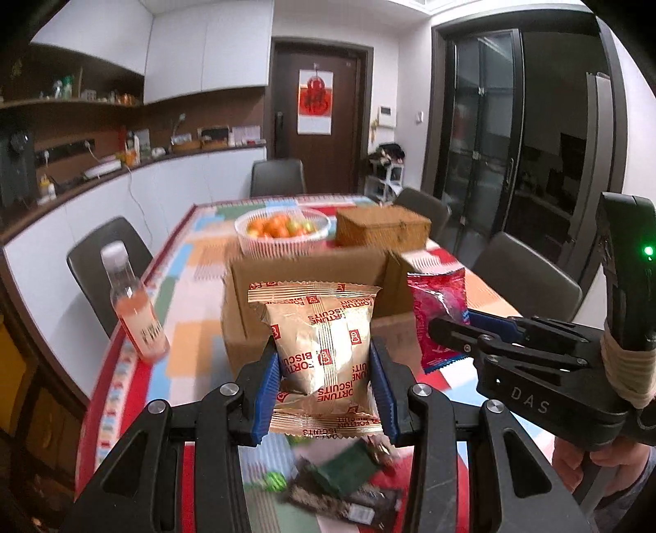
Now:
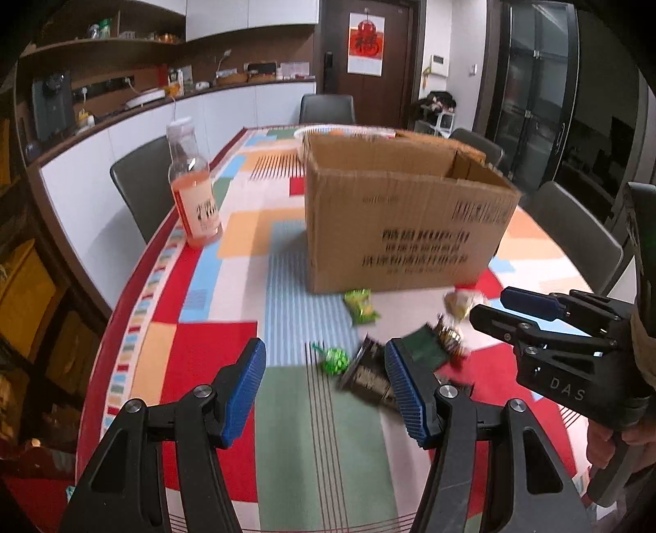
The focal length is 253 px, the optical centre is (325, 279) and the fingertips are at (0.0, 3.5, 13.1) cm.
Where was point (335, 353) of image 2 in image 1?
[275, 475]
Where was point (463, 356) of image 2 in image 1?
[393, 465]
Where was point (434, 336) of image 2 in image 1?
[366, 452]
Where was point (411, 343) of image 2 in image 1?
[344, 459]
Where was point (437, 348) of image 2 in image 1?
[368, 461]
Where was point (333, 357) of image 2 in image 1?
[273, 479]
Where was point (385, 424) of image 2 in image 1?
[323, 527]
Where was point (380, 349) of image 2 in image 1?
[312, 466]
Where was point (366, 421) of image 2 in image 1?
[307, 527]
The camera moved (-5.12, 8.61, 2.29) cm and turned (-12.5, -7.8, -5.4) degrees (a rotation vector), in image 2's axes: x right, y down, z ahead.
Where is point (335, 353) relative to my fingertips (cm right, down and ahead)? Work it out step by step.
Match in image 1: (275, 475)
Lens distortion: too large to triangulate
Depth by eye ≈ 22.0 cm
Right of the camera ≈ 0.9 cm
Down from the camera ≈ 6.7 cm
From the fingertips = (right, down, depth) - fingertips = (0.9, 6.7, 22.0) - (0.0, 3.5, 13.1) = (0.9, 3.2, 8.9) cm
Between the fingers? no
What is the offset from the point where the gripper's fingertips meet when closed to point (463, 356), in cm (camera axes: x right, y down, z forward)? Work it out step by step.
Match in image 1: (393, 465)
Lens distortion: too large to triangulate
Depth by eye ≈ 23.0 cm
Right of the camera ≈ 14.6 cm
Down from the camera ≈ 8.3 cm
From the fingertips = (right, down, depth) - fingertips = (14.6, 8.3, 23.0) - (0.0, 3.5, 13.1) = (14.6, 4.8, 9.9) cm
Between the fingers? no
